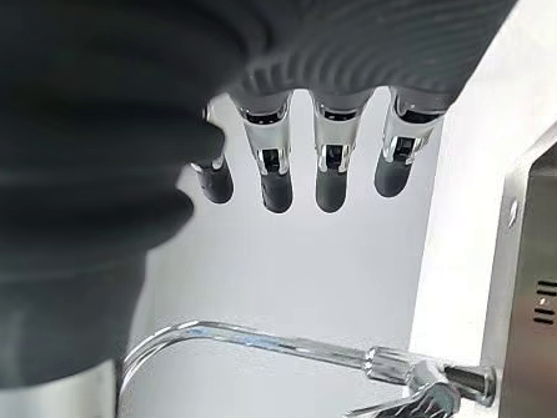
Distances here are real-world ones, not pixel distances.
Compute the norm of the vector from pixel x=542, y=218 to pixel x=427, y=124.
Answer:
~414 mm
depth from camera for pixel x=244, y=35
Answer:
~68 mm
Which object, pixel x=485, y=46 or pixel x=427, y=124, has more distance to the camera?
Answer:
pixel x=427, y=124
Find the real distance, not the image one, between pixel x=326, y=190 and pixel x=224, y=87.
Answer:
~127 mm
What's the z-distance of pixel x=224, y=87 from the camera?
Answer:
~73 mm
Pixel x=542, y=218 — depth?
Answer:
~462 mm
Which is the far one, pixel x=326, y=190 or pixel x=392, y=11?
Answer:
pixel x=326, y=190
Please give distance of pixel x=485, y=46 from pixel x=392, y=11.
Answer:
~26 mm
